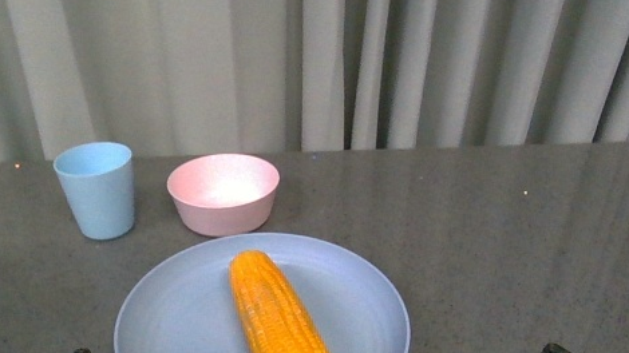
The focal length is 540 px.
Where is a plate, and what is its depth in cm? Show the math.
Position in the image: (182, 352)
Edges: (114, 339), (410, 339)
Span in the image = 410 − 114 = 296 px
Physical span ≈ 21.7 cm
Distance = focal length × physical span / span in the image = 540 × 21.7 / 296 = 39.6 cm
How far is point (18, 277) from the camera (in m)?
0.504
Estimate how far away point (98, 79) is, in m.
0.679
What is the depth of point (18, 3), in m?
0.598
